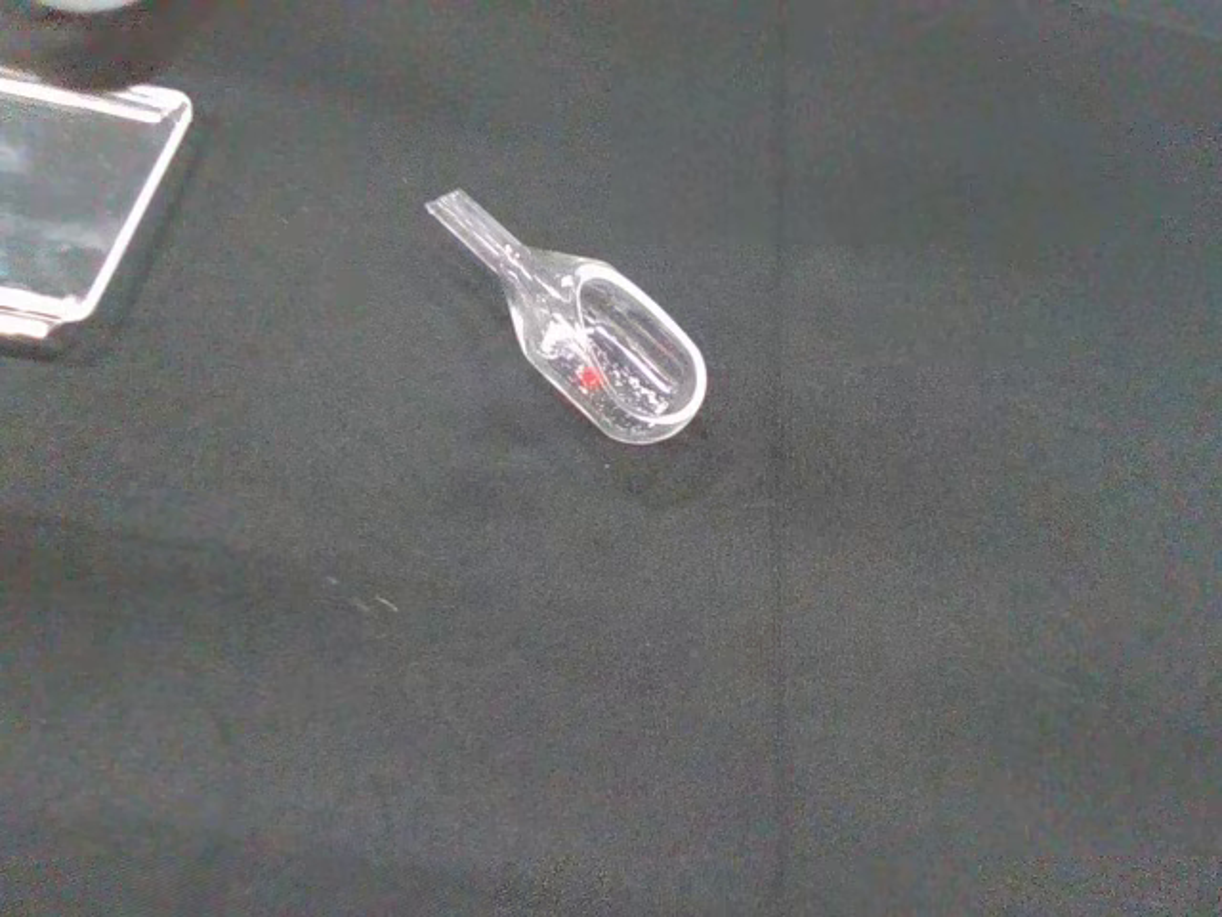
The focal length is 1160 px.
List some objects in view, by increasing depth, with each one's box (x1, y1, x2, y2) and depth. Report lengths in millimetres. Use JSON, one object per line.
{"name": "clear plastic scoop", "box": [428, 191, 706, 445], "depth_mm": 326}
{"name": "clear plastic tray", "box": [0, 71, 193, 344], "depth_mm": 339}

